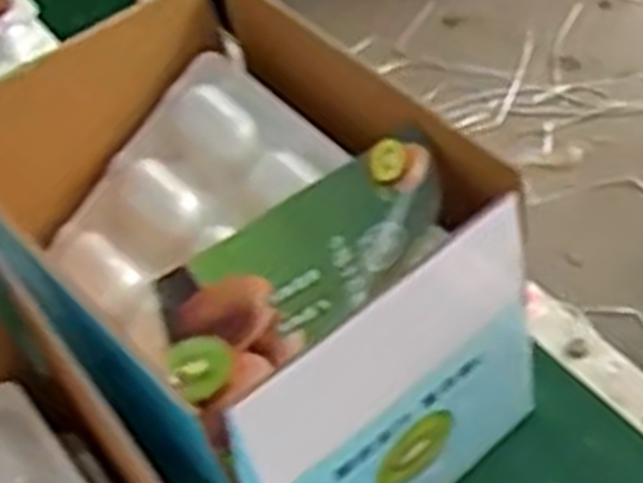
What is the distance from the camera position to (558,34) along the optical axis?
2037 mm

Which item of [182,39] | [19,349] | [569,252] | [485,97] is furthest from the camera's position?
[485,97]

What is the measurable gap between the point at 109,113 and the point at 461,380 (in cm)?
31.1

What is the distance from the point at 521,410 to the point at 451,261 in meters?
0.220

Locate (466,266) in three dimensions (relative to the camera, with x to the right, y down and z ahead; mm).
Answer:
(81, 14, 625)

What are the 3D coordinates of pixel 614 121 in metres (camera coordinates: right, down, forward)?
(0.507, -0.209, 1.929)

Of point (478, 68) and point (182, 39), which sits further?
point (478, 68)

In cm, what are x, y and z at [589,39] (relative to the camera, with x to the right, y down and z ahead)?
(48.4, -36.6, 202.7)

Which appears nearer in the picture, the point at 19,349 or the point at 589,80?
the point at 19,349

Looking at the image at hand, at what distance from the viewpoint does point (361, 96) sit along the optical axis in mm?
824

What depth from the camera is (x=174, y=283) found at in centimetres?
74.6

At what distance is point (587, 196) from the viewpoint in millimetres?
1790

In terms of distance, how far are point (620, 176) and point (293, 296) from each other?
4.169ft

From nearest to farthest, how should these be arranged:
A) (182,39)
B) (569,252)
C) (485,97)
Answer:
(182,39) → (569,252) → (485,97)

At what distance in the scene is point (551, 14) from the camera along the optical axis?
6.765 feet

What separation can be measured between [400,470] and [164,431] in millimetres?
151

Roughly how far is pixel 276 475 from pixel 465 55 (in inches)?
59.13

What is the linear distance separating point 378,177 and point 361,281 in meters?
0.067

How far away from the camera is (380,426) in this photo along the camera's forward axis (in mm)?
672

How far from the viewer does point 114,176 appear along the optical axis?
805 mm

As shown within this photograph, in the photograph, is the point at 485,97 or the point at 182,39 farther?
the point at 485,97

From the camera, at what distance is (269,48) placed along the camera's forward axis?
2.649 ft

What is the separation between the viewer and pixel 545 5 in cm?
207.1
